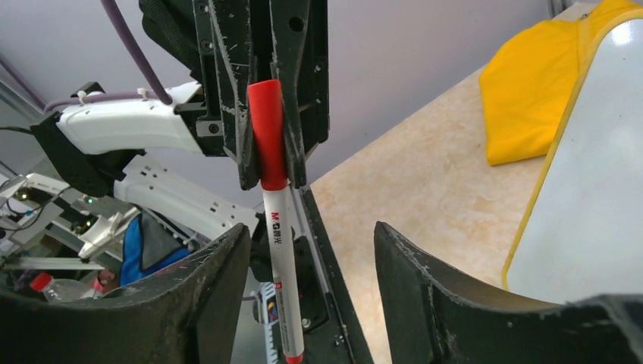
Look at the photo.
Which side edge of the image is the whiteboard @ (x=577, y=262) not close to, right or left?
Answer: Left.
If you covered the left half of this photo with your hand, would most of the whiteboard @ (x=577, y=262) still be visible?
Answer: Yes.
